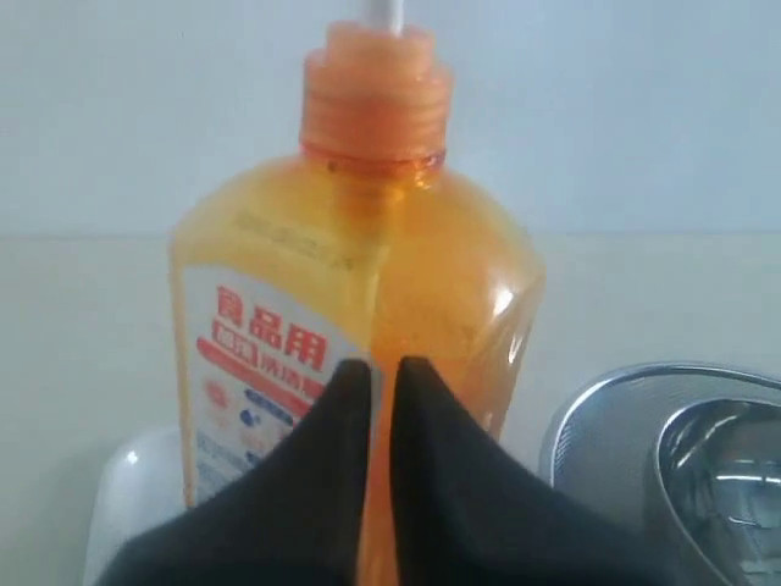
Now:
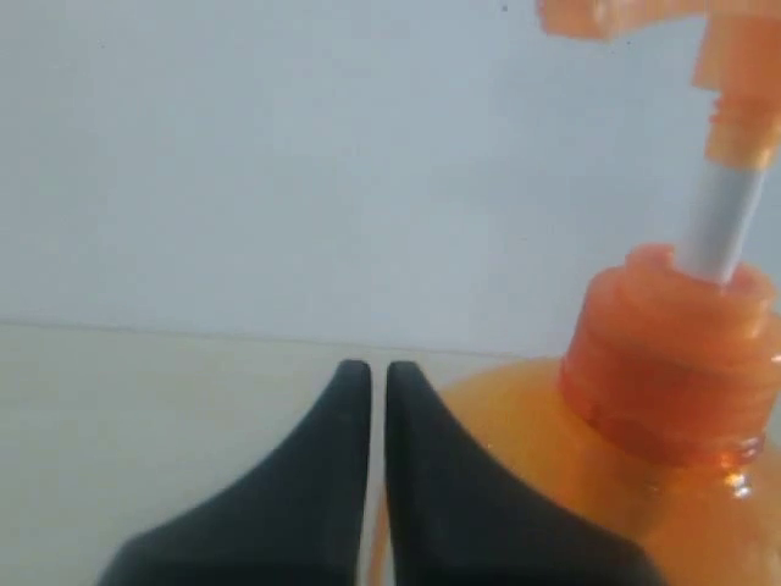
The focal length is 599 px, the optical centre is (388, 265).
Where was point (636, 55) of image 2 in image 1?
out of view
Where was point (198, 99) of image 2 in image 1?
out of view
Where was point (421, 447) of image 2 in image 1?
on the gripper
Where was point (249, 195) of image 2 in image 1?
[79, 87]
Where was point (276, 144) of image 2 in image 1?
[101, 31]
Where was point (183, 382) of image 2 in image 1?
[31, 283]
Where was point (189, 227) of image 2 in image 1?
[17, 125]
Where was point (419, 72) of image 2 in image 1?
out of view
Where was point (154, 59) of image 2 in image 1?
out of view
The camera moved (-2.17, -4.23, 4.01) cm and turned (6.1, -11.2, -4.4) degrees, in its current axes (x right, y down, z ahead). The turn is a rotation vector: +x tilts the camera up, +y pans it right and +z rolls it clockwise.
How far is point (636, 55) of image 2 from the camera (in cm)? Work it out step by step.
In image 1: out of view, so can't triangulate
Estimated depth ≈ 40.3 cm
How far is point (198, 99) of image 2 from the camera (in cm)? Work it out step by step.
In image 1: out of view, so can't triangulate
Estimated depth ≈ 43.1 cm
